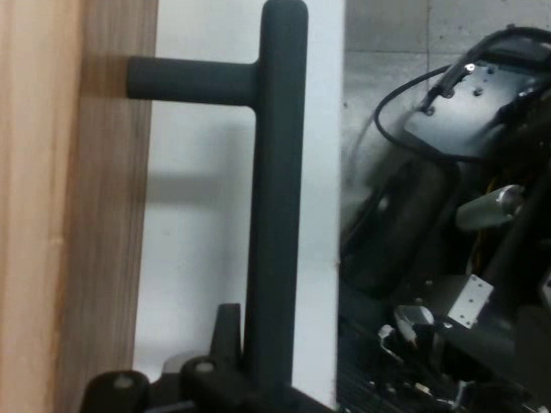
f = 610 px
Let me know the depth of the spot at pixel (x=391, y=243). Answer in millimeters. 997 mm.
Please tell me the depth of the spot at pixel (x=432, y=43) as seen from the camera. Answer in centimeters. 140.0 cm.
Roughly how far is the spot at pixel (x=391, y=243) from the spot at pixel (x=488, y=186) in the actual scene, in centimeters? 20.4 cm.
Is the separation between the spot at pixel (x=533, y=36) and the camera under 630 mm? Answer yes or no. No.
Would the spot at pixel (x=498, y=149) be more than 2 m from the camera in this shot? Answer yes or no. No.
